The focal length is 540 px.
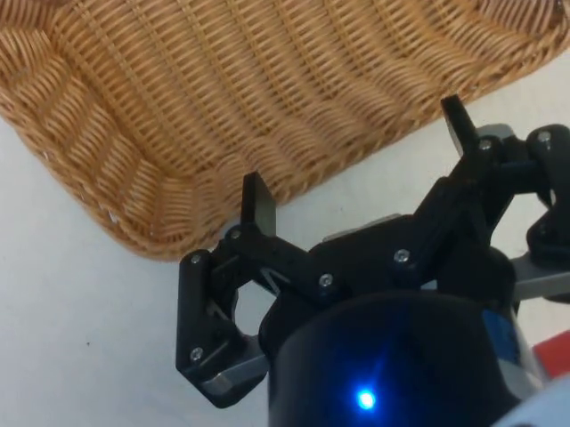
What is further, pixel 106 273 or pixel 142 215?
pixel 106 273

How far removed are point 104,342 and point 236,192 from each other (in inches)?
8.24

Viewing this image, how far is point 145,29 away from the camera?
33.2 cm

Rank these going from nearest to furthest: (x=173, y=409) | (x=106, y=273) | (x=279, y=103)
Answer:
(x=279, y=103) → (x=106, y=273) → (x=173, y=409)

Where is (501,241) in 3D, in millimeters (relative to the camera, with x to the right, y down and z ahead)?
(166, 14, 422)

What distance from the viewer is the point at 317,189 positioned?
1.298 feet

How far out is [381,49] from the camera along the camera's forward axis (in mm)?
343

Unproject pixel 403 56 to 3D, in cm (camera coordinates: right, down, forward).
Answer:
(7.4, -10.6, 34.6)

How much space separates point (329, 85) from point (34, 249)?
25.2cm

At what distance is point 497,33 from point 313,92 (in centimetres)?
11.3

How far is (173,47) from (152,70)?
19 mm

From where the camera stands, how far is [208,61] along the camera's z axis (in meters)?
0.34

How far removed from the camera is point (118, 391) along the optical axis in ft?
1.59

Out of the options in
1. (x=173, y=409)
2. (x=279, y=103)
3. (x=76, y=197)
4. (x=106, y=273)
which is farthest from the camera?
(x=173, y=409)

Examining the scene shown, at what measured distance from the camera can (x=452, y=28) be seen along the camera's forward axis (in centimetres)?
33.6

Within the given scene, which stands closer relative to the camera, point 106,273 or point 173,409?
point 106,273

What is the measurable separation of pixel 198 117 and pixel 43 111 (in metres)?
0.09

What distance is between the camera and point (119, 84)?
13.63 inches

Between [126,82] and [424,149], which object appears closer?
[126,82]

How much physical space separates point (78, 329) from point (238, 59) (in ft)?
0.86

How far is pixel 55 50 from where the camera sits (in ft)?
1.10

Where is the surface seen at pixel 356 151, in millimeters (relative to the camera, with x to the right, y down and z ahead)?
(41, -42, 317)

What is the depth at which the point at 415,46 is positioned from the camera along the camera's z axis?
340 millimetres
